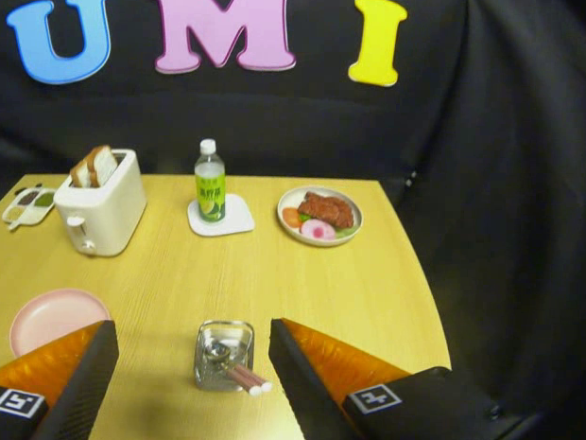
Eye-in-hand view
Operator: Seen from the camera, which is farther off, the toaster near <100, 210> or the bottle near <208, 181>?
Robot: bottle
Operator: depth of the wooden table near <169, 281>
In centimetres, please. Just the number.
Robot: 54.2
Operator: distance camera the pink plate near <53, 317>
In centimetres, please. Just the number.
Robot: 40.6
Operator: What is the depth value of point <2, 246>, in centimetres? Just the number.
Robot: 51.1
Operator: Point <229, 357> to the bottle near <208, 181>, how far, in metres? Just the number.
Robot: 0.384
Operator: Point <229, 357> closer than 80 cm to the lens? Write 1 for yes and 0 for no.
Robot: 1
